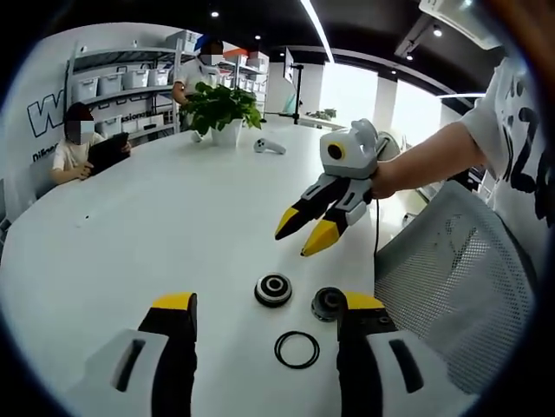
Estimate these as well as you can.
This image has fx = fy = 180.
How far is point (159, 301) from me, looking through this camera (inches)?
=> Depth: 3.2 inches.
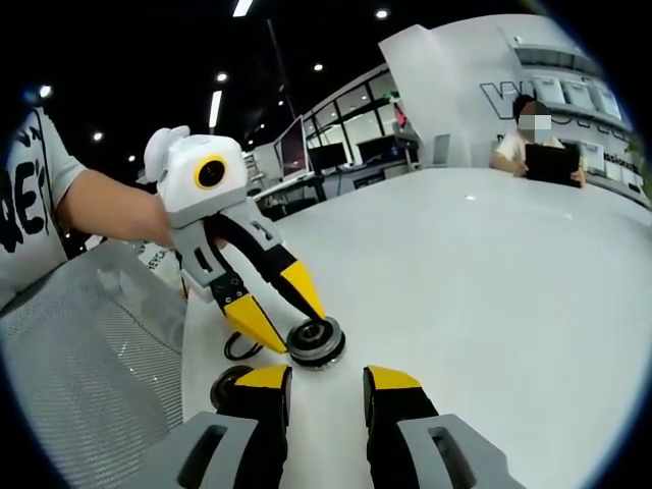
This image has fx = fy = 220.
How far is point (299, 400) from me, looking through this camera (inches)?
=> Depth: 4.7 inches.
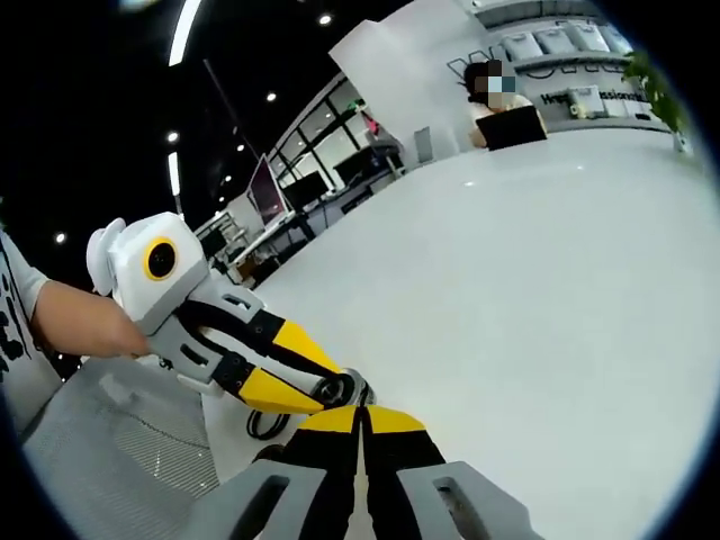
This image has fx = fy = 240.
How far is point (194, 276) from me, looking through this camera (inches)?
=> Depth: 4.5 inches.
